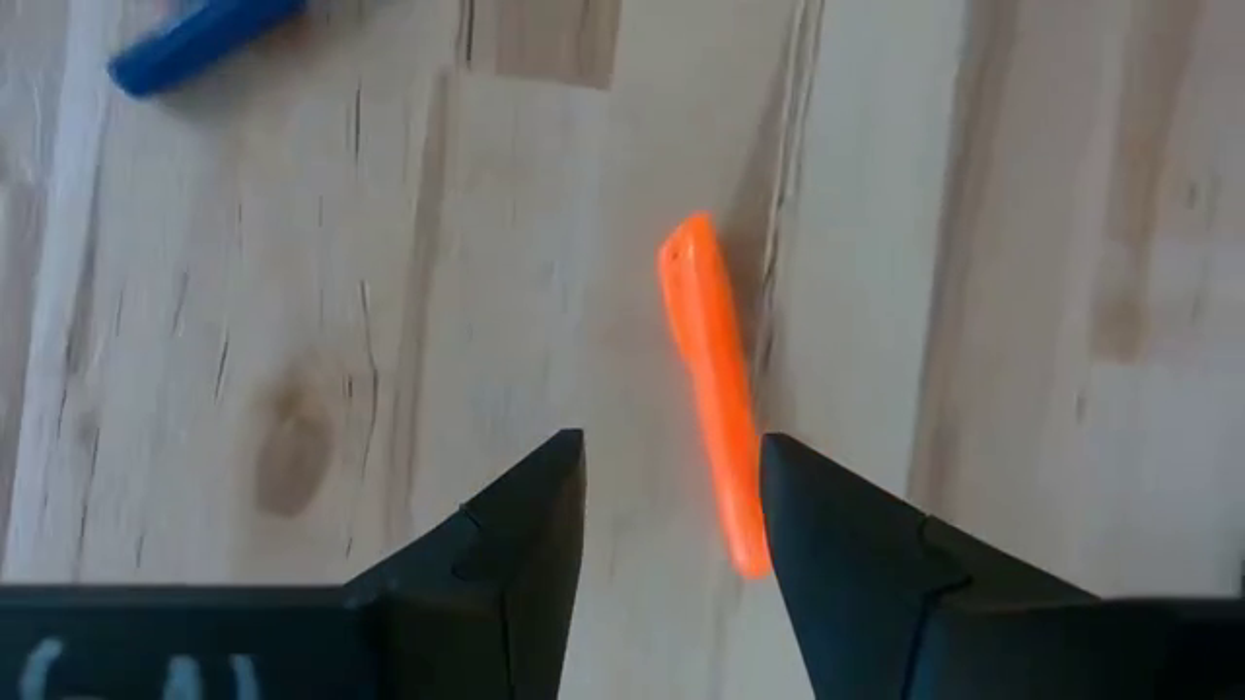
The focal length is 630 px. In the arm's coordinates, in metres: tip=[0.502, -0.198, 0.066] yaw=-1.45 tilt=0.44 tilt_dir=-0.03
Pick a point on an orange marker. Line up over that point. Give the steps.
Orange marker: pixel (711, 382)
Spot straight below the gripper: (659, 451)
Offset right in the picture ≈ 0.010 m
Offset up in the picture ≈ 0.016 m
Picture right, in the arm's axes = (cos(yaw), sin(yaw)) = (cos(-1.45), sin(-1.45)) = (0.121, -0.993)
Picture up, in the arm's axes = (-sin(yaw), cos(yaw)) = (0.993, 0.121)
Move = offset right × picture right + offset up × picture up = 0.010 × (0.121, -0.993) + 0.016 × (0.993, 0.121) = (0.017, -0.008) m
Goal = tip + move = (0.502, -0.198) + (0.017, -0.008) = (0.519, -0.206) m
Distance to move = √(0.017² + (-0.008)²) = 0.019 m
Lined up before the move (within 0.02 m)? 0.019 < 0.02, so yes
